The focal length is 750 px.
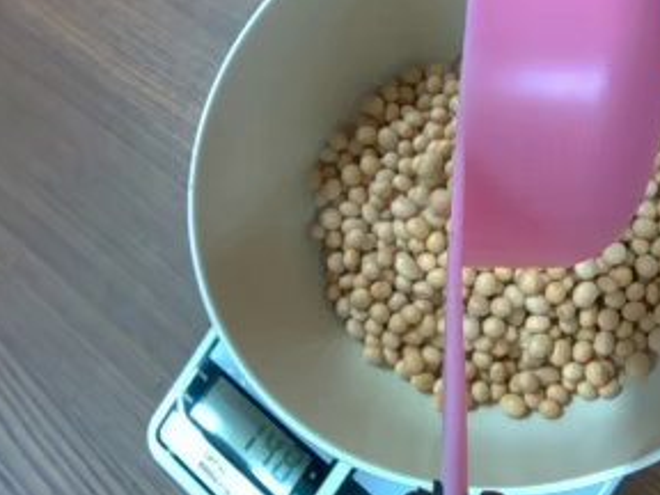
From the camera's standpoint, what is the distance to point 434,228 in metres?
0.229

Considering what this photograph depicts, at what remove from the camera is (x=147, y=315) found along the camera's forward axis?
332 millimetres

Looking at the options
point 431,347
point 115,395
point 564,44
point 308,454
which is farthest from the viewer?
point 115,395

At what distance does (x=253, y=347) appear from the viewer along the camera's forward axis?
7.87 inches

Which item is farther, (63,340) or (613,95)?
(63,340)

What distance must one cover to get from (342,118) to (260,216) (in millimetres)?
48

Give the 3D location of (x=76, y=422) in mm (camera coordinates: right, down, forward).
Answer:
(-103, 73, 330)

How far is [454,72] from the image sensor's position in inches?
9.83

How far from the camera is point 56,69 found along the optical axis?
39.5 cm

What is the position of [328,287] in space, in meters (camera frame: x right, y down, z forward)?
(0.001, 0.013, 0.244)

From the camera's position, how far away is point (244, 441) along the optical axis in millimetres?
279

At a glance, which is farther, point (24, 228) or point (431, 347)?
point (24, 228)

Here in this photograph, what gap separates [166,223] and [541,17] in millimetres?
258

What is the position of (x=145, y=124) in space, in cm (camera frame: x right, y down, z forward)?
(-8.3, -5.7, 36.2)

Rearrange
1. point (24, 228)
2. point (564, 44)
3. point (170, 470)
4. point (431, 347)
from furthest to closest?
point (24, 228) → point (170, 470) → point (431, 347) → point (564, 44)

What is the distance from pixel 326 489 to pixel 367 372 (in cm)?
5.7

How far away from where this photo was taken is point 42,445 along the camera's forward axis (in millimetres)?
334

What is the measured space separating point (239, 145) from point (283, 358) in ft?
0.211

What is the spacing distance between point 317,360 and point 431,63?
4.31 inches

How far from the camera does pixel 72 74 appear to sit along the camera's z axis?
1.277 feet

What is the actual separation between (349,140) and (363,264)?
0.145 feet

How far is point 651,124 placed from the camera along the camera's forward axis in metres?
0.108

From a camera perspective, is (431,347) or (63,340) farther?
(63,340)
